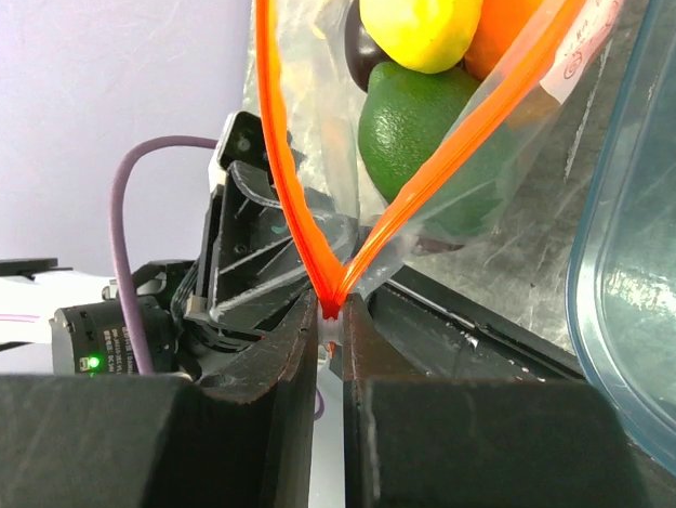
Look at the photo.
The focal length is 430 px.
range to point [149, 238]: 666 millimeters
distance from point [103, 202] to point [666, 304]: 648 millimeters
point [500, 278] camera distance: 313 millimeters
camera depth of point [68, 18]: 513 millimeters
point [103, 202] camera range: 607 millimeters
point [241, 277] z distance from camera: 213 millimeters
depth to point [666, 304]: 231 millimeters
